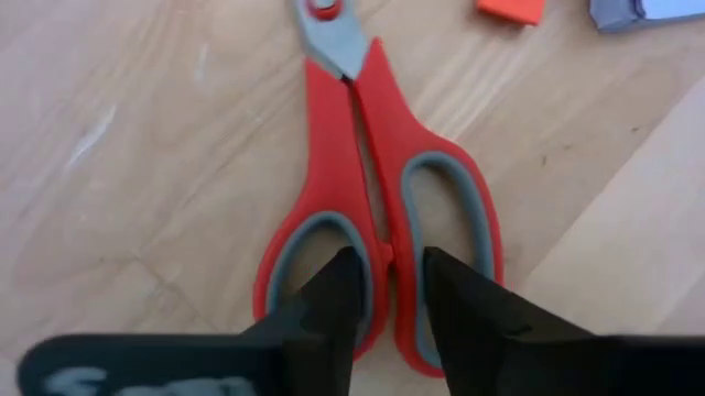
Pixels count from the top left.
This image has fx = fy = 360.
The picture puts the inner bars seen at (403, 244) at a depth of 9.0 cm.
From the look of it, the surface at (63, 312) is 8.6 cm from the camera.
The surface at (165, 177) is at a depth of 8.5 cm.
